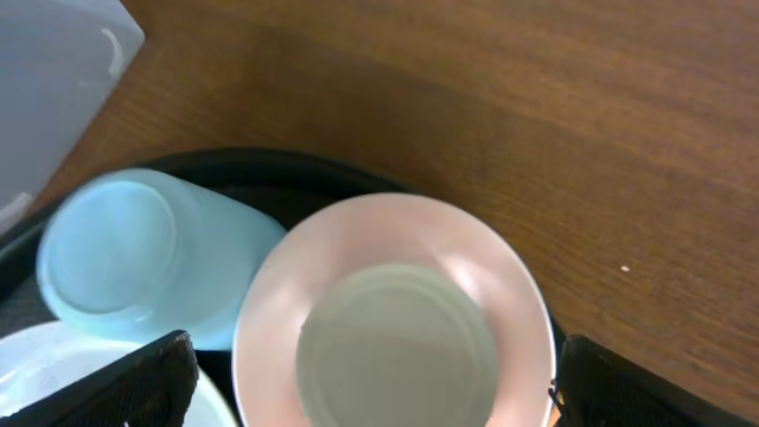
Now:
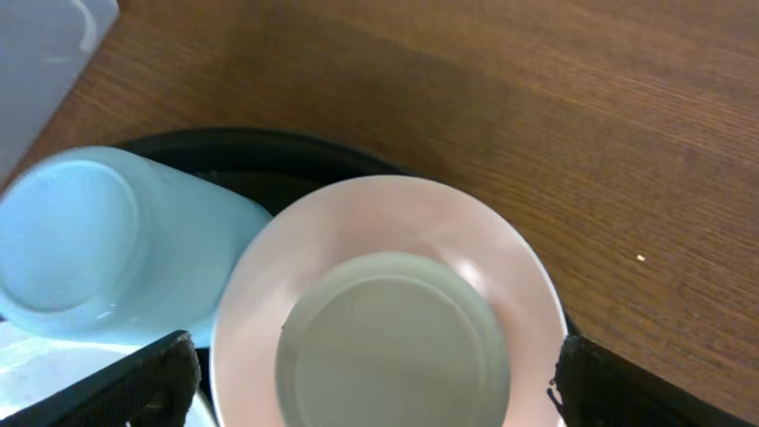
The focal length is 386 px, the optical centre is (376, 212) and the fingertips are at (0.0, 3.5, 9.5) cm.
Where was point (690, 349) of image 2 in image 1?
[671, 353]
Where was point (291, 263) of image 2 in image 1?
[304, 273]
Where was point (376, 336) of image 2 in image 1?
[383, 335]
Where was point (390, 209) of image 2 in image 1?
[394, 224]
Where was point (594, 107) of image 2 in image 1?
[582, 130]
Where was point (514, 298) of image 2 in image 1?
[505, 304]
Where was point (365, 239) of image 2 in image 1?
[372, 251]
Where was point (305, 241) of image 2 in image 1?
[317, 253]
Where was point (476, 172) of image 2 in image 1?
[473, 189]
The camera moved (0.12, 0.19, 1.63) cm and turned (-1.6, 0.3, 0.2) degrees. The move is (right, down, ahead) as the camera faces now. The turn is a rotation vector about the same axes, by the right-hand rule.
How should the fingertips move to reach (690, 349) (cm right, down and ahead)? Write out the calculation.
In image 1: (671, 353)
Lens distortion: small
Without the rotation = (671, 353) rotated by (1.6, -0.3, -0.2) degrees = (665, 339)
Parallax in x = 665 - 690 = -25 px
Pixels from centre = 665 - 376 = 289 px
Depth = (focal length * move right - pixels from centre * move ahead) / parallax = (386 * 0.12 - 289 * 1.63) / (-25) = (46.32 - 471.07) / (-25) = -424.75 / (-25) = 17.0 cm
Right of the camera ≈ 14.0 cm
Down from the camera ≈ 6.1 cm
From the fingertips = (right, down, depth) - fingertips = (14.0, 6.1, 17.0) - (0.0, 3.5, 9.5) = (14.0, 2.6, 7.5) cm
Between the fingers? no
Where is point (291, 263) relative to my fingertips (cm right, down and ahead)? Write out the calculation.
In image 1: (304, 273)
Lens distortion: small, but the shift is too small to rely on once the turn is undone
Estimated depth ≈ 13.9 cm
Right of the camera = (x - centre x) * depth / focal length = (291 - 376) * 13.9 / 386 = -3.1 cm
Down from the camera = (y - centre y) * depth / focal length = (263 - 212) * 13.9 / 386 = 1.8 cm
From the fingertips = (right, down, depth) - fingertips = (-3.1, 1.8, 13.9) - (0.0, 3.5, 9.5) = (-3.1, -1.7, 4.4) cm
Between the fingers? no
